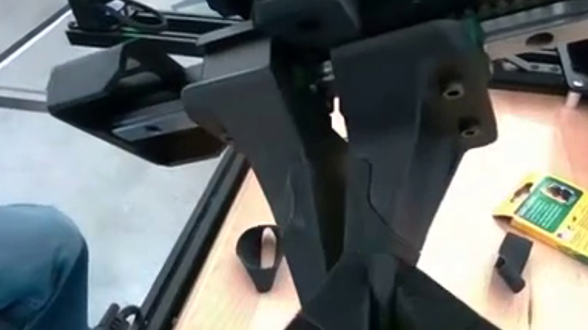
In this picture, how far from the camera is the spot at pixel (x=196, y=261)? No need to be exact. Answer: The distance from the camera to the spot at pixel (x=196, y=261) is 38 centimetres.
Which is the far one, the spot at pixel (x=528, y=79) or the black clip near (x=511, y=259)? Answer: From the camera's viewpoint, the farther of the spot at pixel (x=528, y=79) and the black clip near (x=511, y=259) is the spot at pixel (x=528, y=79).
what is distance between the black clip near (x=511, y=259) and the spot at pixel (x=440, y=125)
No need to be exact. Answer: The 3D distance between the black clip near (x=511, y=259) and the spot at pixel (x=440, y=125) comes to 25 centimetres.
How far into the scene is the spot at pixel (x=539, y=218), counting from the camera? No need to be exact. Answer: Measured from the camera, the spot at pixel (x=539, y=218) is 38 centimetres away.
